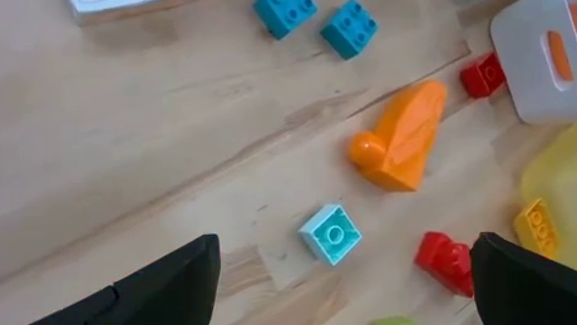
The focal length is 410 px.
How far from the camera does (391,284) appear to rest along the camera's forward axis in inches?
13.25

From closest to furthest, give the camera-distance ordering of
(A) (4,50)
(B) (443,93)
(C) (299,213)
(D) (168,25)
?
(A) (4,50) < (D) (168,25) < (C) (299,213) < (B) (443,93)

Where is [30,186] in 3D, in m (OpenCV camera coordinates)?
(-0.146, 0.014, 0.236)

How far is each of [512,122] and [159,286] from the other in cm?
43.5

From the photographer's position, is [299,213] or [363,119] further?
[363,119]

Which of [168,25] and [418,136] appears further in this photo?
[418,136]

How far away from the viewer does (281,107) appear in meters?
0.306

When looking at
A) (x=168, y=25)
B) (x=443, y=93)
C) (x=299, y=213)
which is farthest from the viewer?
(x=443, y=93)

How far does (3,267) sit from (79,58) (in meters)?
0.127

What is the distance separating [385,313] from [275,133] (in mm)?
175

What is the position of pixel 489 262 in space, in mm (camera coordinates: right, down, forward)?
(46, 23, 90)

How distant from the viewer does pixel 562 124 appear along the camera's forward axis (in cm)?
45.1

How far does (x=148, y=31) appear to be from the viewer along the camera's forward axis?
0.887 feet

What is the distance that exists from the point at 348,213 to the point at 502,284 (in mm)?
239

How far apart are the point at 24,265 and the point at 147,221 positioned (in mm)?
69

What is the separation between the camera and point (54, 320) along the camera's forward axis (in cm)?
6.4

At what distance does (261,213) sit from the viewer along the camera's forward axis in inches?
11.52

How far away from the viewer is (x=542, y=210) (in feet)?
1.305

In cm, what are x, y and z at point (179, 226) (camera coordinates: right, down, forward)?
(-7.1, 4.2, 26.8)

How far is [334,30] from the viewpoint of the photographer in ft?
1.027

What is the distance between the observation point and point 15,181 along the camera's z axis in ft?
0.767

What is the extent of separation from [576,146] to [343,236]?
0.289 meters

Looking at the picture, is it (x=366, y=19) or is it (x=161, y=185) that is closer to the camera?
(x=161, y=185)
